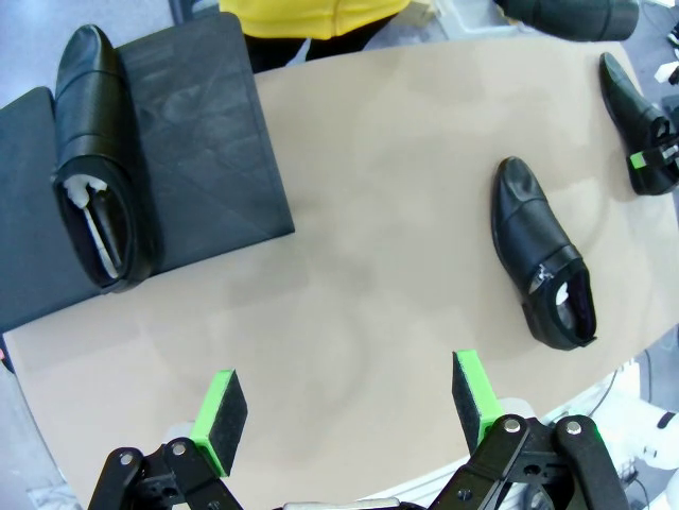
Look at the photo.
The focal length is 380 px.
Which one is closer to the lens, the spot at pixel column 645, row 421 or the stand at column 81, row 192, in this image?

The stand at column 81, row 192.

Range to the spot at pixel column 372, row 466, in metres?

Roughly 0.486 m.

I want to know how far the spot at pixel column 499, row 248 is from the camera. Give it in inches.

Roughly 19.5 in.

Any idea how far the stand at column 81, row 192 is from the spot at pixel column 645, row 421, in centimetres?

Roughly 95.4 cm.

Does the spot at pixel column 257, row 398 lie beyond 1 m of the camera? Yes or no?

No.

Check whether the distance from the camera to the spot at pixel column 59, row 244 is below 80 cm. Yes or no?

Yes.

